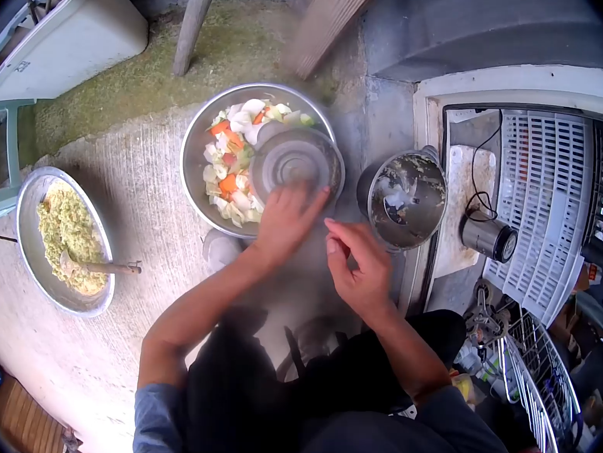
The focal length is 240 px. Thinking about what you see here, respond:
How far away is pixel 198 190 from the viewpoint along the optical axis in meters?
0.42

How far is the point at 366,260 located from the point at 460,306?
67.3cm

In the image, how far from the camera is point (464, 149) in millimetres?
427

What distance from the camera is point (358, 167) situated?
475 millimetres

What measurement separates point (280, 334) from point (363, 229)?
0.47 metres

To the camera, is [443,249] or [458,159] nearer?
[458,159]

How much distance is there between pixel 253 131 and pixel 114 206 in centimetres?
37.1

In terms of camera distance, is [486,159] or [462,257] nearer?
[486,159]

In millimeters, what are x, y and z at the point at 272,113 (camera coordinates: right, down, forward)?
(-57, -218, 424)

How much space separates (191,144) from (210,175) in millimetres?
82

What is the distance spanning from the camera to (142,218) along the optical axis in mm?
458

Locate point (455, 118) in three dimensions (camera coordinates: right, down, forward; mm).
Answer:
(325, -227, 388)

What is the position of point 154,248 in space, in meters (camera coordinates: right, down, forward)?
(-0.354, 0.054, 0.493)

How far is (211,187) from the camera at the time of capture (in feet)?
1.48

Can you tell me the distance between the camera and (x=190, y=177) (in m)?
0.40

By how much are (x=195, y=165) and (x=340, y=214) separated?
1.020ft

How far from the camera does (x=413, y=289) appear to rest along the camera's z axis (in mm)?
536

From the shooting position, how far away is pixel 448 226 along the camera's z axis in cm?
48.6

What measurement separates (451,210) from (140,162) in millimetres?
708

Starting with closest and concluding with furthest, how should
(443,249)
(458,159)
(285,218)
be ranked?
1. (285,218)
2. (458,159)
3. (443,249)

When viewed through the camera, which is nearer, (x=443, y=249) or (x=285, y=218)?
(x=285, y=218)

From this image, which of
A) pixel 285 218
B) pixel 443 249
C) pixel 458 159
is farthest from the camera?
pixel 443 249

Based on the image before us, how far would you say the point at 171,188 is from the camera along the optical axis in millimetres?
458
